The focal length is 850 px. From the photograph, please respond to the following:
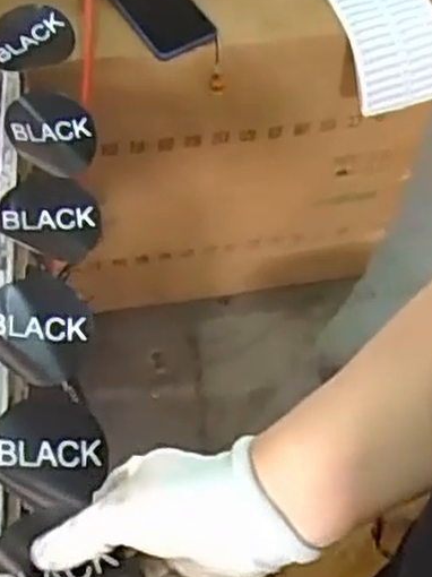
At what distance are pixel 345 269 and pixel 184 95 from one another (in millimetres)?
563

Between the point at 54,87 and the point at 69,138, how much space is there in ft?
0.797

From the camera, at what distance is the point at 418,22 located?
0.957m

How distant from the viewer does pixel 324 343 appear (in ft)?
4.555

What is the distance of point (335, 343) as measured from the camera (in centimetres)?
139.2

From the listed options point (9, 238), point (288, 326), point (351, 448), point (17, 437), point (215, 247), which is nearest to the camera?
point (351, 448)

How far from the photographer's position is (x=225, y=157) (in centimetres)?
104.3

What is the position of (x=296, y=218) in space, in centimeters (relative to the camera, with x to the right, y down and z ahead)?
(11.7, -10.2, 124.6)

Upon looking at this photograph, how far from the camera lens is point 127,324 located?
1352mm

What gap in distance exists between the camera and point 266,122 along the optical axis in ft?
3.303

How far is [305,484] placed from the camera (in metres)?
0.409

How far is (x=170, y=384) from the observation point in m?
1.321

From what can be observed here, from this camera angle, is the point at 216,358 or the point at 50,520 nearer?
the point at 50,520

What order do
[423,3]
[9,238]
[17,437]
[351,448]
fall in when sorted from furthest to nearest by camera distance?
[423,3], [9,238], [17,437], [351,448]

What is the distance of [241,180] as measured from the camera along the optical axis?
110.7 centimetres

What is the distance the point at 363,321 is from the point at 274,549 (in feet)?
3.283

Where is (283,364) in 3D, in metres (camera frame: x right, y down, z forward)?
(0.103, 0.116, 1.356)

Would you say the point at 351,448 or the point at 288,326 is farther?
the point at 288,326

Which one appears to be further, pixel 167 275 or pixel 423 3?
pixel 167 275

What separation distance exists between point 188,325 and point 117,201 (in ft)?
1.098

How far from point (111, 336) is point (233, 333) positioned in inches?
7.58

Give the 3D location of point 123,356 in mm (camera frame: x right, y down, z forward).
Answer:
(-143, 105, 1324)

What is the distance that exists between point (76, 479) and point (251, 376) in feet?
2.657
